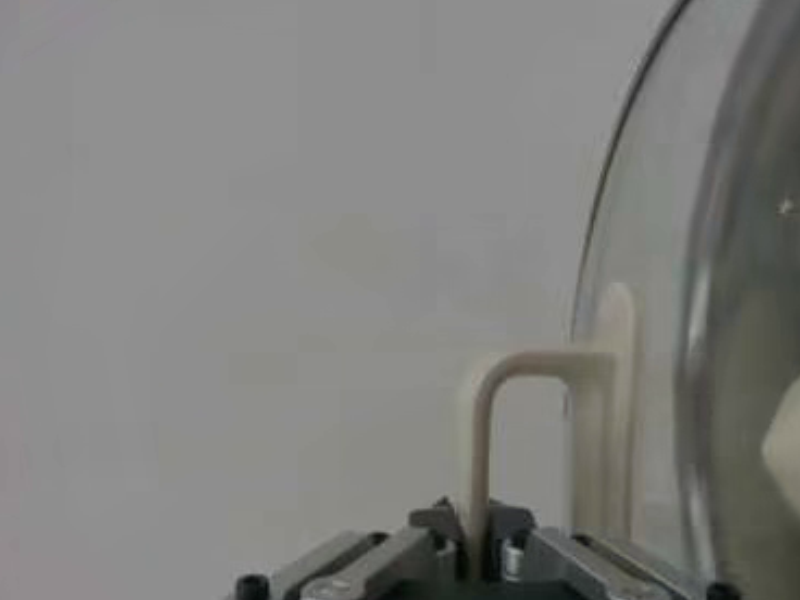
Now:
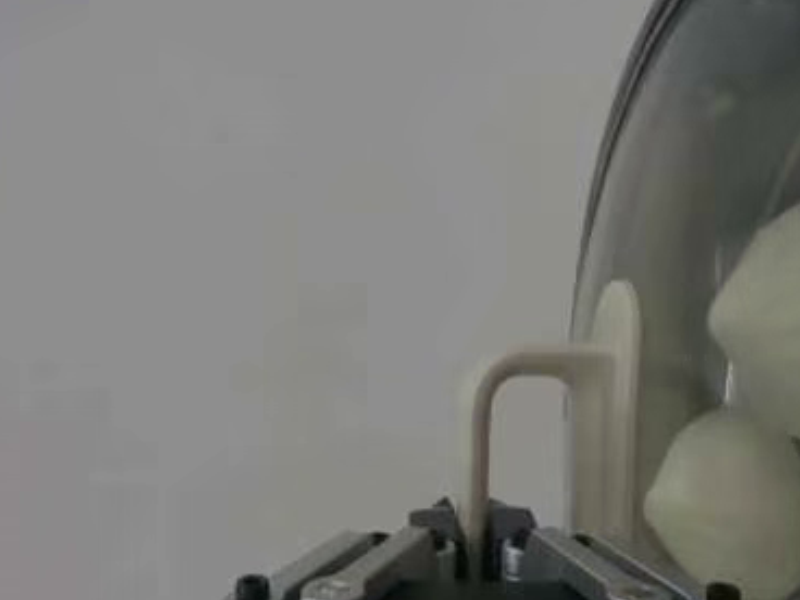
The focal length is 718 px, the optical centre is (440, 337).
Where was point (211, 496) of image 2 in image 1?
[304, 463]
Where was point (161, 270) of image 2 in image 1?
[260, 244]
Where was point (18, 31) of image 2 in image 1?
[132, 18]
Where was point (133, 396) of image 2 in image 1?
[231, 365]
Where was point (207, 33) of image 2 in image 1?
[307, 18]
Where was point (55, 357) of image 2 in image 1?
[159, 326]
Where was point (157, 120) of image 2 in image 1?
[259, 101]
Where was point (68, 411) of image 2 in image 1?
[170, 378]
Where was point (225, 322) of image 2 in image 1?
[319, 295]
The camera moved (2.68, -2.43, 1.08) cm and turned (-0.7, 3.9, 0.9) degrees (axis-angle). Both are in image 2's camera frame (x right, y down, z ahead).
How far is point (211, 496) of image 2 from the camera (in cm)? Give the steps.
Same point in image 1: (304, 463)
Lens distortion: small
With the camera's turn undone = (304, 463) rotated by (0.7, -3.9, -0.9) degrees = (255, 458)
Disparity in x = 255 - 211 = 44 px
Pixels from centre = 255 - 440 = -185 px
Depth = (focal length * move right - pixels from centre * move ahead) / disparity = (718 * 2.68 - (-185) * 1.08) / 44 = (1924.24 - (-199.8)) / 44 = 2124.04 / 44 = 48.3 cm
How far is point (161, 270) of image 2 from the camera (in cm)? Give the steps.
Same point in image 1: (260, 244)
Lens distortion: small
With the camera's turn undone = (260, 244) rotated by (0.7, -3.9, -0.9) degrees = (205, 236)
Disparity in x = 205 - 161 = 44 px
Pixels from centre = 205 - 440 = -235 px
Depth = (focal length * move right - pixels from centre * move ahead) / disparity = (718 * 2.68 - (-235) * 1.08) / 44 = (1924.24 - (-253.8)) / 44 = 2178.04 / 44 = 49.5 cm
